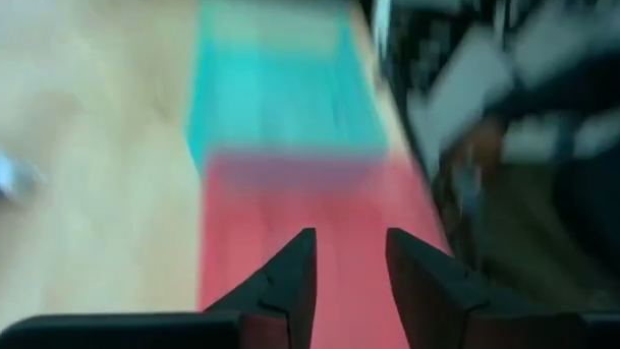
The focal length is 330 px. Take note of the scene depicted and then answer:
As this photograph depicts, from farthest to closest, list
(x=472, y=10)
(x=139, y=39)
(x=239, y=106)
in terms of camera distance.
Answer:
(x=472, y=10), (x=139, y=39), (x=239, y=106)

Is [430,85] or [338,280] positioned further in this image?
[430,85]

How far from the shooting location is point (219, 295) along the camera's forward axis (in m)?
0.27

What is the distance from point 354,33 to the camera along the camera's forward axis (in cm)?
56.3

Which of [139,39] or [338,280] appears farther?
[139,39]

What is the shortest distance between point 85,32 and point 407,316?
0.51 meters

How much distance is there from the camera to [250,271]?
28.7cm

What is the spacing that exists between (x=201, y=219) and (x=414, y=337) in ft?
0.85

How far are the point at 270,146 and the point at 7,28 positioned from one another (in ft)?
1.12

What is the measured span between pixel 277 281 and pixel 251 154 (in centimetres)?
21.7

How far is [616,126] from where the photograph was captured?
542mm

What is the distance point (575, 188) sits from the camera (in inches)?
21.71

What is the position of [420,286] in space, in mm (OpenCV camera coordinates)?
(26, 26, 76)

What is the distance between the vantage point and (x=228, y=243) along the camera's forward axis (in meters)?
0.30

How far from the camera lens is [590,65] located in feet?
1.75

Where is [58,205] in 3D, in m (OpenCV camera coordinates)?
(-0.218, 0.027, 0.290)

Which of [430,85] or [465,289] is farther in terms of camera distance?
[430,85]

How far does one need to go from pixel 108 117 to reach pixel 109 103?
0.072ft

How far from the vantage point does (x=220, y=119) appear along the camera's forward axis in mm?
387

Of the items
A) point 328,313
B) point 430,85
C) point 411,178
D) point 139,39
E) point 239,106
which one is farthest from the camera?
point 430,85

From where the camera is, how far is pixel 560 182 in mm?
584

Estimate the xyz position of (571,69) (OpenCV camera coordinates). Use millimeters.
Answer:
(453, -182, 556)

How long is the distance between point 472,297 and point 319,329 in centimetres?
23.4
